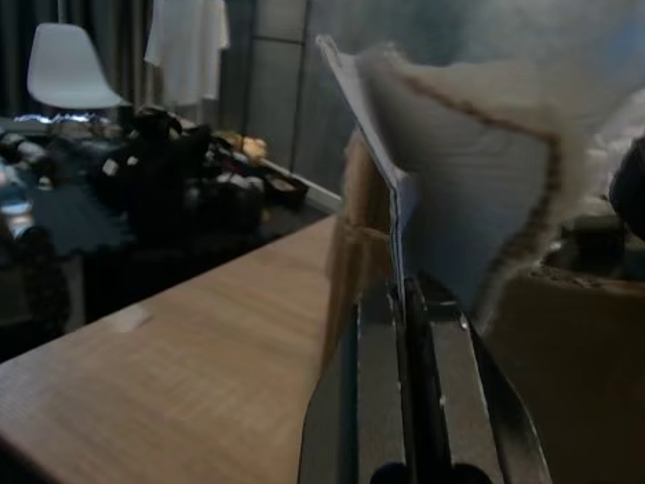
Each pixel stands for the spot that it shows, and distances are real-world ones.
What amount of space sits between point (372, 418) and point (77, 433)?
0.332 metres

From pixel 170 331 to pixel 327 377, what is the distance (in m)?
0.407

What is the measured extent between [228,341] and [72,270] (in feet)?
2.284

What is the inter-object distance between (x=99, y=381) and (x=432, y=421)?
0.371 meters

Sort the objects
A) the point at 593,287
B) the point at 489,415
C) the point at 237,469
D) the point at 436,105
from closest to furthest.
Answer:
1. the point at 489,415
2. the point at 436,105
3. the point at 593,287
4. the point at 237,469

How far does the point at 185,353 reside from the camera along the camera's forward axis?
438mm

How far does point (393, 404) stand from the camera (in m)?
0.070

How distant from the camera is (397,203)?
116 mm

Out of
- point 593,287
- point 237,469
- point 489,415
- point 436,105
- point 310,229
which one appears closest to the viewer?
point 489,415

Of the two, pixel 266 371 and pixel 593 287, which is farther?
pixel 266 371

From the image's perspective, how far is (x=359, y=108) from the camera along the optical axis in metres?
0.126

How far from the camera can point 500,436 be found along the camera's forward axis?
0.068 meters

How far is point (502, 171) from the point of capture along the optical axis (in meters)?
0.117

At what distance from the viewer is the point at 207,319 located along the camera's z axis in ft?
1.616

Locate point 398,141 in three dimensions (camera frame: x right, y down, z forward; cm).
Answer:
(1.7, -2.3, 12.6)

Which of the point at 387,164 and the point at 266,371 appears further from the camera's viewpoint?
the point at 266,371

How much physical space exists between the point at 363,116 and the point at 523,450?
0.265ft

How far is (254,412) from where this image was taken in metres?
0.384

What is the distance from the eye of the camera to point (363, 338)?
80mm

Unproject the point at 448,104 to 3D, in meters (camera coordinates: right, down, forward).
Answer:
(0.027, -0.029, 0.117)

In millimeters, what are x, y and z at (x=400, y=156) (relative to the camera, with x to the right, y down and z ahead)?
(18, -19, 126)

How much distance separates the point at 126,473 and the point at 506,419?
0.307m
